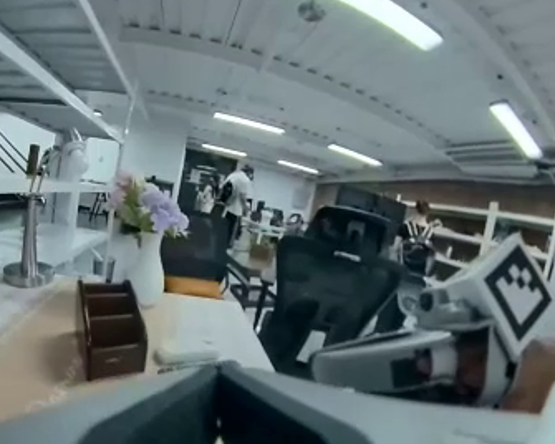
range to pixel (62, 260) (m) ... 0.957
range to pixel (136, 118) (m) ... 4.612
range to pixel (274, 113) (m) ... 4.425
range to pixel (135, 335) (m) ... 0.348
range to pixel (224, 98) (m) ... 4.033
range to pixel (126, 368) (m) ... 0.314
